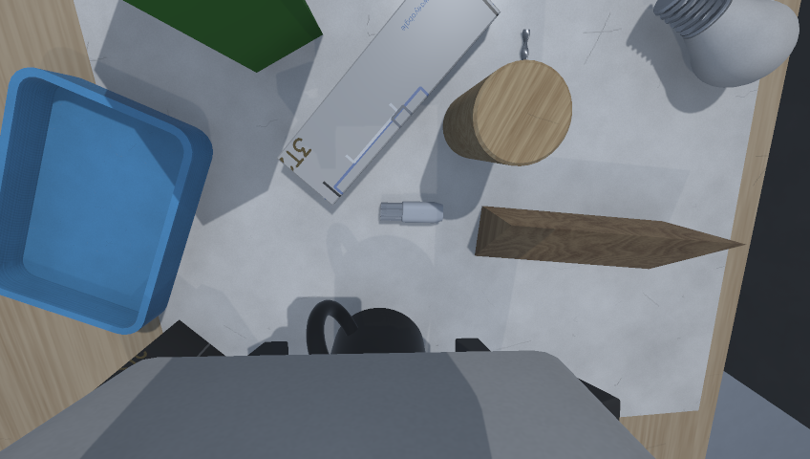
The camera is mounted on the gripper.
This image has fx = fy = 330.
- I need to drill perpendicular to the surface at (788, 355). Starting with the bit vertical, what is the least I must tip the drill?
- 90 deg
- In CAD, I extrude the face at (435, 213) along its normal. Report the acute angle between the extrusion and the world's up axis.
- 7 deg
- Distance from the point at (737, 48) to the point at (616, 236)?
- 12.4cm
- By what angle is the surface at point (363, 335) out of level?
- 90 deg
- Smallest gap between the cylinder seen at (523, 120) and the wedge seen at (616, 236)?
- 3.4cm
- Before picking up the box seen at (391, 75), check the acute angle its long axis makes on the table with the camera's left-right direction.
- 48 deg
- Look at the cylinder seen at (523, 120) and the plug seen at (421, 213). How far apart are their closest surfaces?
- 3.5cm
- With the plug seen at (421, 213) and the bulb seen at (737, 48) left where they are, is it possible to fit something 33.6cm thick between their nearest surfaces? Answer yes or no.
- No
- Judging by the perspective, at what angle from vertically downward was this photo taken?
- 14 deg
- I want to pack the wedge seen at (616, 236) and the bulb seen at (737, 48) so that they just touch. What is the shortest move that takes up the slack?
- 9.0cm
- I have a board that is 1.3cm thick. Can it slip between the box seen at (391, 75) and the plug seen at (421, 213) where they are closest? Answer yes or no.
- Yes
